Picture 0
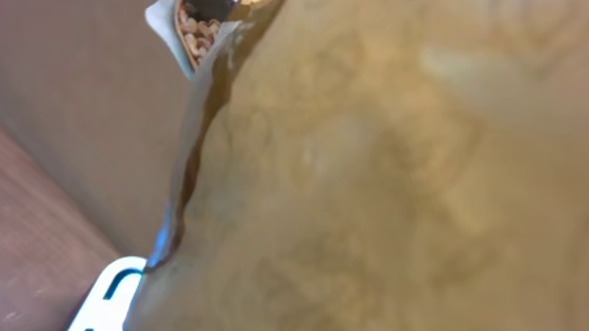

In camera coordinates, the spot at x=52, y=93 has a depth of 41 cm.
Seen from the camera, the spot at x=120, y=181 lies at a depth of 41 cm.
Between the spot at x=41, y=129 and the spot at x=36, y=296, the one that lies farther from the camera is the spot at x=41, y=129.
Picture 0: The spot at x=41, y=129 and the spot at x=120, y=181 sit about 10 cm from each other.
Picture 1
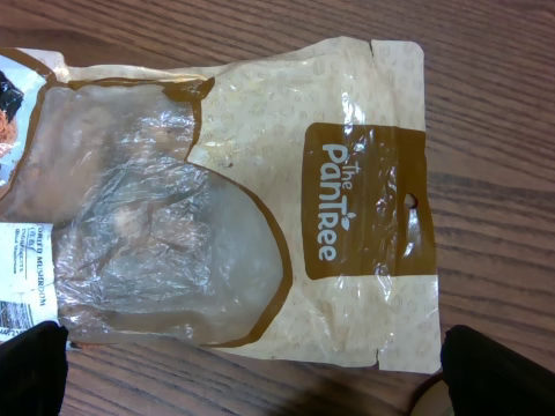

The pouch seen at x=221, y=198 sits 15 cm from the camera.
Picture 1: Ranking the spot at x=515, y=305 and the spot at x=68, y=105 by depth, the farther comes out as the spot at x=515, y=305.
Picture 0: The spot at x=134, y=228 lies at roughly 42 cm from the camera.
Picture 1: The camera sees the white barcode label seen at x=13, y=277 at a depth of 15 cm.
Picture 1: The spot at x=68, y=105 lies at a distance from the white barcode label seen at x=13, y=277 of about 7 cm.
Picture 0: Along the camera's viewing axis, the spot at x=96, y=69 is 38 cm out.
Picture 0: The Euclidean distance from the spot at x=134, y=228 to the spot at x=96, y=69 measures 15 cm.
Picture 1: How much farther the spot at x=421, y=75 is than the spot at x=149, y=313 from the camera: 3 cm.
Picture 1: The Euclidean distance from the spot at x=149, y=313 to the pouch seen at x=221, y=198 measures 6 cm.
